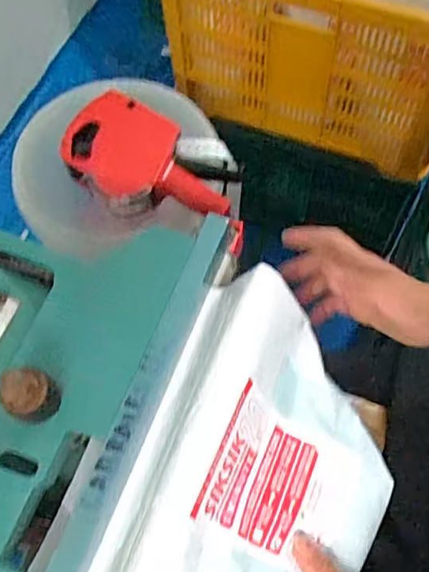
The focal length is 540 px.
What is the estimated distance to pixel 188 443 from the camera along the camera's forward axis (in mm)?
332

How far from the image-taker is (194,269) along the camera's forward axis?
40.9cm

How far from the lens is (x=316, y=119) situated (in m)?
0.96

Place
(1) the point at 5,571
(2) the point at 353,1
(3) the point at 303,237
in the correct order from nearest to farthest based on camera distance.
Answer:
(1) the point at 5,571, (3) the point at 303,237, (2) the point at 353,1

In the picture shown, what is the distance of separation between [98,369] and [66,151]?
37.8cm

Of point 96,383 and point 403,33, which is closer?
point 96,383

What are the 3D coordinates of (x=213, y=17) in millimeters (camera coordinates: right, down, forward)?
(1, -399, 886)

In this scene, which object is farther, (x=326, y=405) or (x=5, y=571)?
(x=326, y=405)

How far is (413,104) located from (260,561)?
29.89 inches

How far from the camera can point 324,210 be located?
1096 mm

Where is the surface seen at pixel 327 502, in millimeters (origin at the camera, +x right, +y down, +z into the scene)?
(81, 154, 361)

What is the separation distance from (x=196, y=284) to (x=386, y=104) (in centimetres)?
62.2

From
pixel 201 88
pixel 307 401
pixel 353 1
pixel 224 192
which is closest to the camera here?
pixel 307 401

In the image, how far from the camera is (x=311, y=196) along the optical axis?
1.08m

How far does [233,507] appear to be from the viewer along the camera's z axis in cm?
33.0

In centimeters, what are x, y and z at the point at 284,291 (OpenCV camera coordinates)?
(5.1, 0.6, 38.7)

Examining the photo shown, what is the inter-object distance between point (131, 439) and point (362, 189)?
0.81 metres

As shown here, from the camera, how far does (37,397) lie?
32.3 centimetres

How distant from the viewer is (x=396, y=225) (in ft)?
3.51

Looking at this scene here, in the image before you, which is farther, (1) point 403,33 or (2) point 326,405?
(1) point 403,33

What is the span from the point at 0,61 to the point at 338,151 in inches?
39.84

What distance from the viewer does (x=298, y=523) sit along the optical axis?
349 mm

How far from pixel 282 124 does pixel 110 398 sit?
75.9cm
